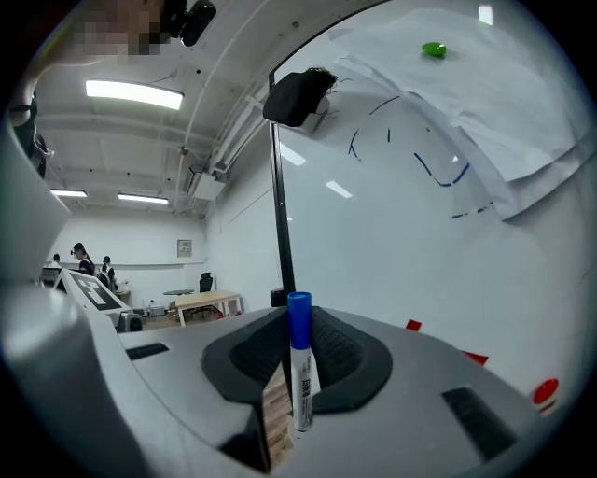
Query: the spot at pixel (239, 228) further than 1 meter from cam
Result: yes
Query: What's the straight distance from the spot at pixel (270, 287) over to the spot at pixel (250, 301)? (Unit: m)
Result: 0.66
Query: How far is the spot at pixel (327, 318) from me, looking through this camera? (Unit: m)
Result: 0.09
Query: The spot at pixel (195, 195) is how far from the camera? (Unit: m)
Result: 2.85
Query: Given the spot at pixel (270, 287) and the spot at pixel (246, 232), return the one farther from the camera.
Result: spot at pixel (246, 232)
Query: i need the depth for the spot at pixel (250, 301)
(Unit: m)
Result: 2.06
Query: Depth of the spot at pixel (374, 203) from the viewer? (Unit: m)
Result: 0.11
